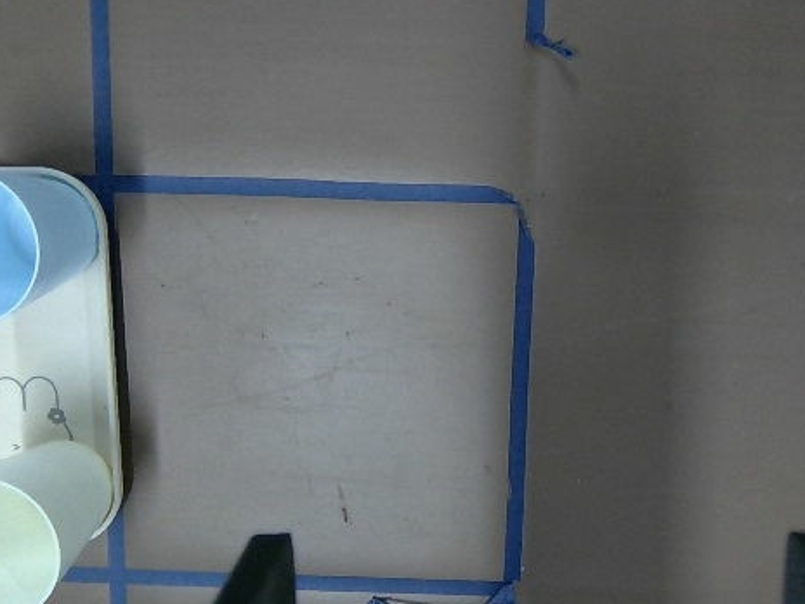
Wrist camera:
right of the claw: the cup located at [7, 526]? no
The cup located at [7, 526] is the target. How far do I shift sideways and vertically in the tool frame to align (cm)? left: 28.8 cm; down: 12.8 cm
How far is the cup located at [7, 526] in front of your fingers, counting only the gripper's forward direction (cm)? about 28.4 cm
